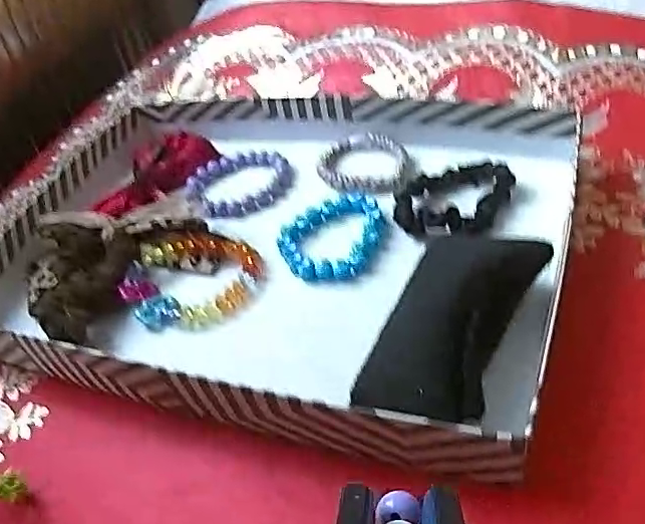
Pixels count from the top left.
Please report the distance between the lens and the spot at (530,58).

0.41 m

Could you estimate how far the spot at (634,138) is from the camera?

0.36 m

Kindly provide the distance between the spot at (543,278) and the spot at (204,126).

0.28 m

